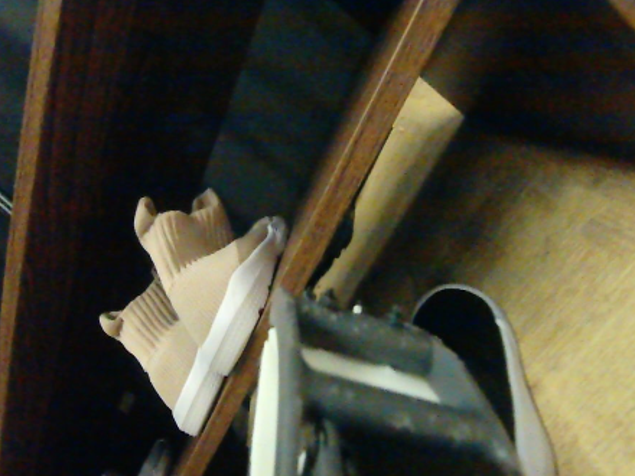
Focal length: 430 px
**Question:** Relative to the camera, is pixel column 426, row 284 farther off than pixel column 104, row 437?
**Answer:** no

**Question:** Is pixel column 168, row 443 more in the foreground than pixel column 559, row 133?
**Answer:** no

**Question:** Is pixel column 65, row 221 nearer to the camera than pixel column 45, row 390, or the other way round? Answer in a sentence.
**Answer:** Pixel column 65, row 221 sits closer.

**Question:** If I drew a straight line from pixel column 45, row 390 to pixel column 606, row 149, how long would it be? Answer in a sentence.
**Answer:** That's roughly 0.342 metres.

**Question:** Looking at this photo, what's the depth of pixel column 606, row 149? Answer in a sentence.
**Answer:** The camera is 0.203 metres from pixel column 606, row 149.

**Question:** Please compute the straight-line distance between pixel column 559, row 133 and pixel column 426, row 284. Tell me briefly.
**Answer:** About 0.125 metres, straight-line.

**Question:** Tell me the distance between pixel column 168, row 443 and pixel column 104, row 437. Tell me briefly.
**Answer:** Approximately 0.066 metres.

